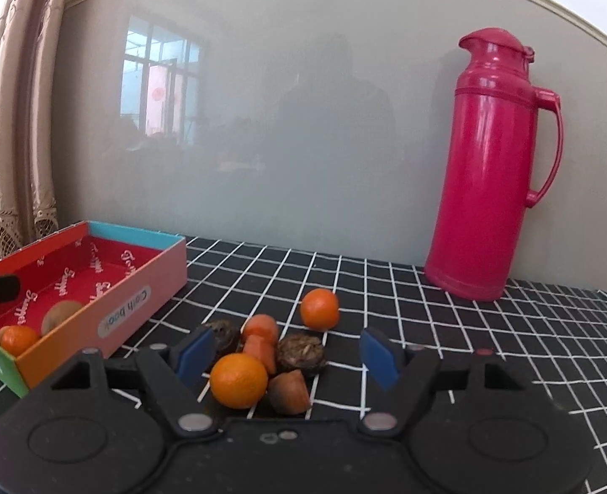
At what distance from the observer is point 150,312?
286 mm

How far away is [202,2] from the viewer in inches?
16.69

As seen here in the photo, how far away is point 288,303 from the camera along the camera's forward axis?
0.351 metres

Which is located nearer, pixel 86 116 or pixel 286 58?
pixel 286 58

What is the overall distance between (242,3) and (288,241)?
44.4 centimetres

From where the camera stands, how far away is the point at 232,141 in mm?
505

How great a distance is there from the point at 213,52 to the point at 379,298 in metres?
0.482

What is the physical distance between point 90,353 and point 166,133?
1.765 ft

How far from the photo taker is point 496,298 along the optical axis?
15.65 inches

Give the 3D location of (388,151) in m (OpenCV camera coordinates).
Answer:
(0.136, -0.153, 0.473)

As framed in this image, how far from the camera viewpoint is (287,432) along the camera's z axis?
53 mm

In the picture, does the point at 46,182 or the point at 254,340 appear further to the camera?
the point at 46,182

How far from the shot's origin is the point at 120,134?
20.74 inches

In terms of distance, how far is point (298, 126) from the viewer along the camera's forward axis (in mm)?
482

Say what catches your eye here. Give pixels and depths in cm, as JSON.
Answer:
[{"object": "tall pink thermos jug", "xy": [494, 174], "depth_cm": 35.0}]

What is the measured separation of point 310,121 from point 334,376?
1.268ft

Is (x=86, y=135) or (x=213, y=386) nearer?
(x=213, y=386)

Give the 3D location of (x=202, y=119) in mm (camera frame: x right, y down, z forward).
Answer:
(-176, -226, 499)
